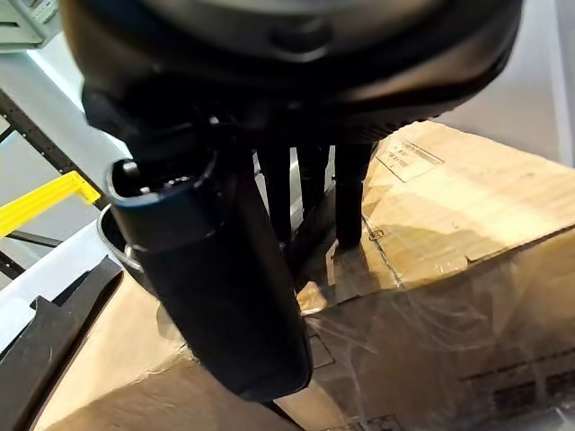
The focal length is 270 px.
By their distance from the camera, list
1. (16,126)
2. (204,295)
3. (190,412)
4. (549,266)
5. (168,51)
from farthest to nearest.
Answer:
1. (16,126)
2. (190,412)
3. (549,266)
4. (204,295)
5. (168,51)

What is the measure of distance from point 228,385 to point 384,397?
0.340ft

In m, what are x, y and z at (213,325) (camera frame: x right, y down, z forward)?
(-0.019, 0.026, 0.070)

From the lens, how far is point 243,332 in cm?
7.3

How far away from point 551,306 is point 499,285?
26 mm

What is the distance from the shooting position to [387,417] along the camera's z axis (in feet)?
0.507

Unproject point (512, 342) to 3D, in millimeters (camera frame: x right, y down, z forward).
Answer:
(100, 53, 121)

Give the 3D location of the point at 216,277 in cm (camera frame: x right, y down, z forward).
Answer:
(-1.6, 1.2, 6.3)

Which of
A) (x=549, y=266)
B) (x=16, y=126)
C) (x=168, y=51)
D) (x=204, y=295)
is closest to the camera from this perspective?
(x=168, y=51)

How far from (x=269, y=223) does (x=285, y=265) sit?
1.6 centimetres

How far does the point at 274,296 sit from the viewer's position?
72 millimetres

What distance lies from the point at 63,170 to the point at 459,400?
0.942m

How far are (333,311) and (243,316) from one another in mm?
62

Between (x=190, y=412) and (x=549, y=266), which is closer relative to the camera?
(x=549, y=266)

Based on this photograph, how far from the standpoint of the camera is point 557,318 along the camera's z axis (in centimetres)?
11.3

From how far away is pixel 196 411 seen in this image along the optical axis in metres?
0.167

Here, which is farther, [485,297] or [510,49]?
[485,297]

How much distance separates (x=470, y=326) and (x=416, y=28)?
0.122 metres

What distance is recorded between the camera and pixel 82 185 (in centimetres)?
74.5

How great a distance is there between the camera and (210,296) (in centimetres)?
6.5

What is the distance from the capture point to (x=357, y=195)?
0.389 feet

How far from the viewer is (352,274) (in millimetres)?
129

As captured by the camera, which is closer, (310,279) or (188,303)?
(188,303)
